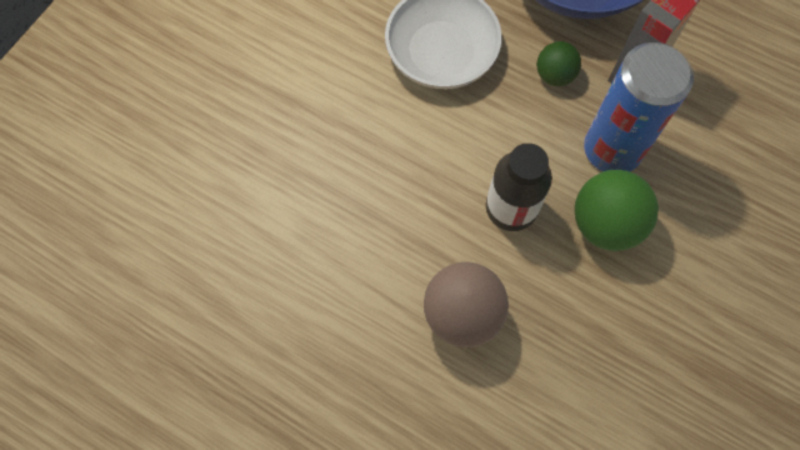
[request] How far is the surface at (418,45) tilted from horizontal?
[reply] approximately 0°
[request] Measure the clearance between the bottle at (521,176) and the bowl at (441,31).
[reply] approximately 9 centimetres
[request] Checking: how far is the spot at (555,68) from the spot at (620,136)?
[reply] approximately 10 centimetres
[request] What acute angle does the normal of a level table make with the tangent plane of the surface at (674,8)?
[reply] approximately 90°
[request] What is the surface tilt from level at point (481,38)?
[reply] approximately 35°
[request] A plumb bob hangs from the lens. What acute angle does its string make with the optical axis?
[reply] approximately 20°
